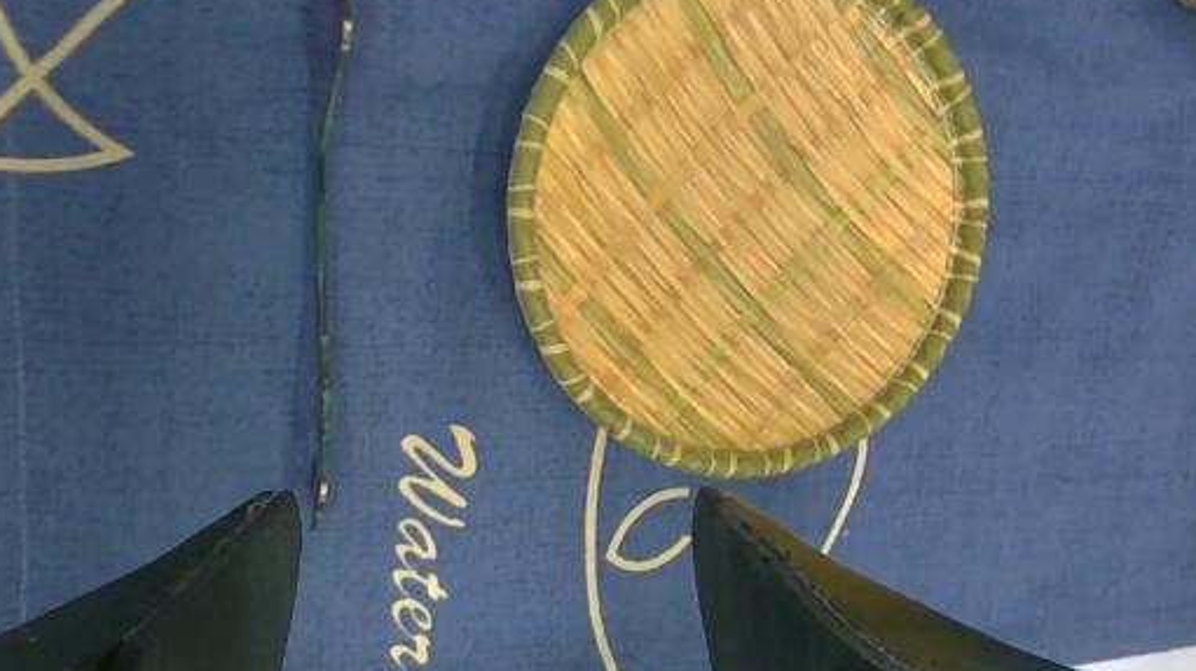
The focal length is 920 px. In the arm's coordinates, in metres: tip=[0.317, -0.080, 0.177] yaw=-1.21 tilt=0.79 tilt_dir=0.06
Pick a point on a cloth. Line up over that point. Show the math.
Cloth: pixel (129, 277)
Where the gripper would land: (363, 399)
Error right in the picture ~ -0.069 m
Error up in the picture ~ 0.041 m
Picture right, in the arm's axes = (cos(yaw), sin(yaw)) = (cos(-1.21), sin(-1.21)) = (0.353, -0.936)
Picture up, in the arm's axes = (-sin(yaw), cos(yaw)) = (0.936, 0.353)
Move = error right * picture right + error up * picture up = -0.069 * (0.353, -0.936) + 0.041 * (0.936, 0.353) = (0.014, 0.079) m
Target = tip + move = (0.317, -0.080) + (0.014, 0.079) = (0.331, -0.001) m
Distance to move = sqrt(0.014**2 + 0.079**2) = 0.080 m
Lined up before moving (within 0.02 m)? 0.080 >= 0.02, so no
